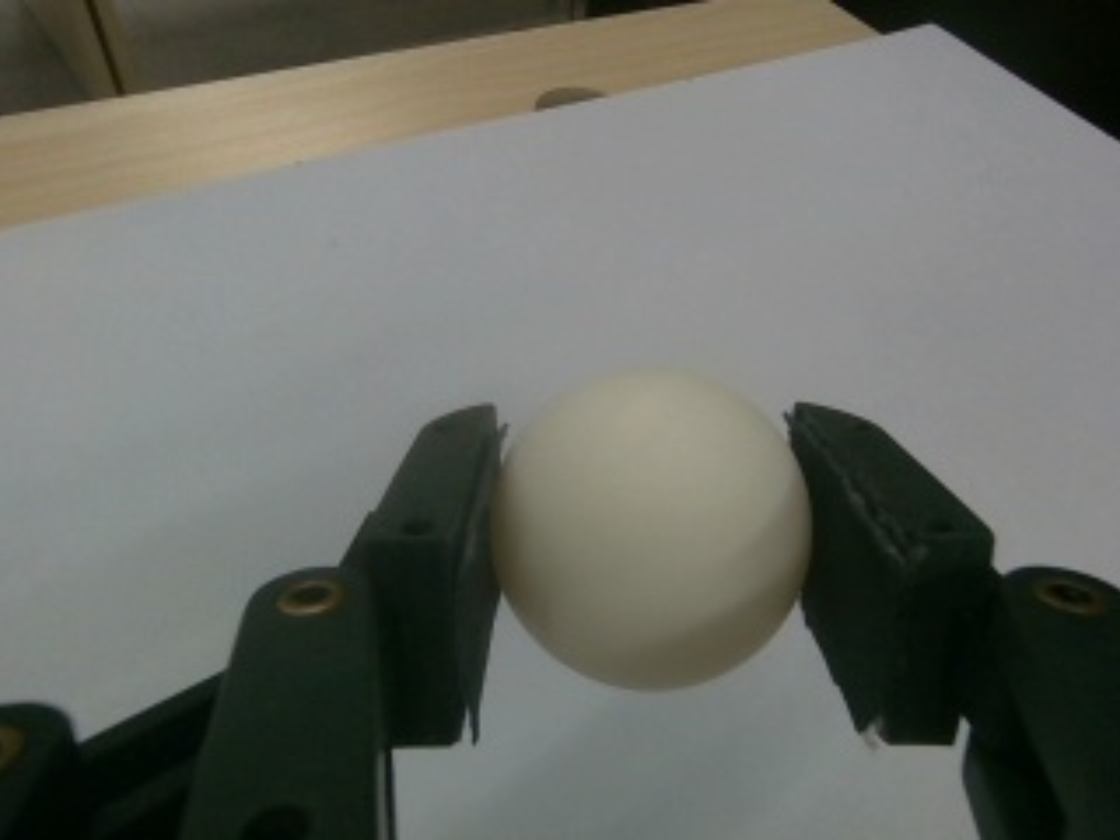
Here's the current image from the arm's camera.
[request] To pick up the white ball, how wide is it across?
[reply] roughly 0.036 m
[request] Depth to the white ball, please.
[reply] roughly 0.075 m
